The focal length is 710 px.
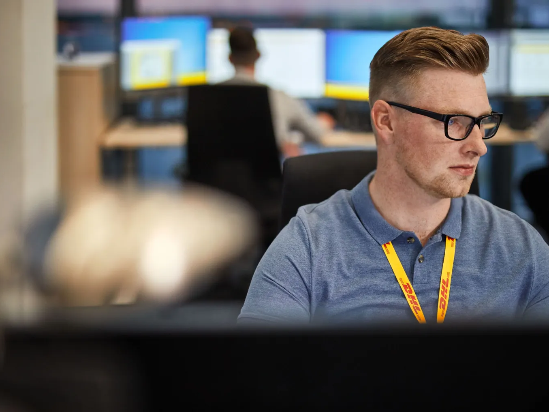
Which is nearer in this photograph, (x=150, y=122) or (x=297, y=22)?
(x=150, y=122)

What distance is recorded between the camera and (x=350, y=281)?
49.2 inches

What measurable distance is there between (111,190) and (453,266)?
9.18ft

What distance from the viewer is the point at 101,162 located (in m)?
3.56

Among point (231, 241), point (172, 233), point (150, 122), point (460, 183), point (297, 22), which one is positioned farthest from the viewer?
point (297, 22)

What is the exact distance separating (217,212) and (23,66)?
955 millimetres

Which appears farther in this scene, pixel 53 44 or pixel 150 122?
pixel 150 122

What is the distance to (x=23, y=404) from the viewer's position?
1.24 ft

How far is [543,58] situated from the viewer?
4004 millimetres

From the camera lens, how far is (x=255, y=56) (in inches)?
128

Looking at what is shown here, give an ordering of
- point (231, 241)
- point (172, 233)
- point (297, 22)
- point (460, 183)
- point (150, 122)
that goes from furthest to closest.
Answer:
point (297, 22)
point (150, 122)
point (231, 241)
point (172, 233)
point (460, 183)

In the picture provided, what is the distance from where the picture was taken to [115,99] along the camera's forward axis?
13.2 feet

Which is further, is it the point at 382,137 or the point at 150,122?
the point at 150,122

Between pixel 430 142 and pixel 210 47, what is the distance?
291 centimetres

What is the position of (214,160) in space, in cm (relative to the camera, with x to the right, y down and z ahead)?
(-24, -18, 284)

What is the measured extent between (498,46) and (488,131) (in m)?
3.07

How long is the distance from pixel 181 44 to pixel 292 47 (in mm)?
615

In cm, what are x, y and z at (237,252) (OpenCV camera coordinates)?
(-18, 22, 343)

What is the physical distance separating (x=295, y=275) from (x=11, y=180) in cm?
178

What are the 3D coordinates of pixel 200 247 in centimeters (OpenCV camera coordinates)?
(-26, 14, 249)

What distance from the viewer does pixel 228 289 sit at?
3474 millimetres

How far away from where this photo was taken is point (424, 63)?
128cm

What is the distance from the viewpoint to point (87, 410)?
0.38m
